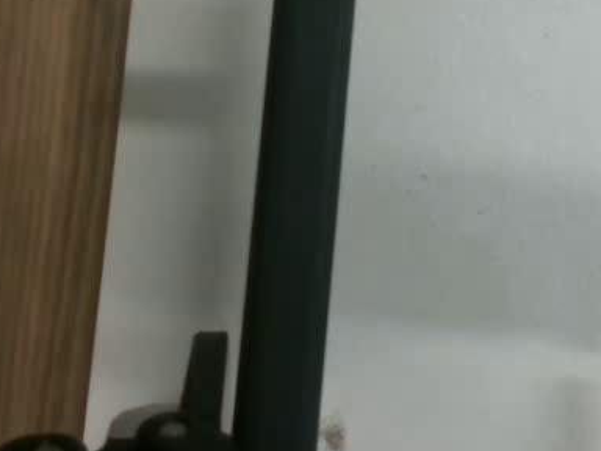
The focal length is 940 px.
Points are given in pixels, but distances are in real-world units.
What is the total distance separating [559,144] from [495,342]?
0.05 meters

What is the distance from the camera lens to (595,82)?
24.1cm

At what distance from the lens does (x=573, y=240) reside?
239 mm

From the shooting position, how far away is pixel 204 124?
0.818 ft

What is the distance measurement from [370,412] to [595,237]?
71 millimetres

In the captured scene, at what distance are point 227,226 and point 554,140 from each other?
8.6 centimetres

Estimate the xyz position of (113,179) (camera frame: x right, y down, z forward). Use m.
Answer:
(-0.050, -0.012, 0.250)

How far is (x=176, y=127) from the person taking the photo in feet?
0.82

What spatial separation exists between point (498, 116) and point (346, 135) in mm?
39

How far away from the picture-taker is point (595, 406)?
0.773 ft

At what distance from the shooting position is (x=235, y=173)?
248mm

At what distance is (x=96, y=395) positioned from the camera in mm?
246

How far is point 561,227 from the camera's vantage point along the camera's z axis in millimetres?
239

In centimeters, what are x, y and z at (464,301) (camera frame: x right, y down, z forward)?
(4.1, 1.9, 24.0)

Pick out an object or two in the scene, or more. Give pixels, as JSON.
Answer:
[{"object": "handle", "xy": [302, 127]}]
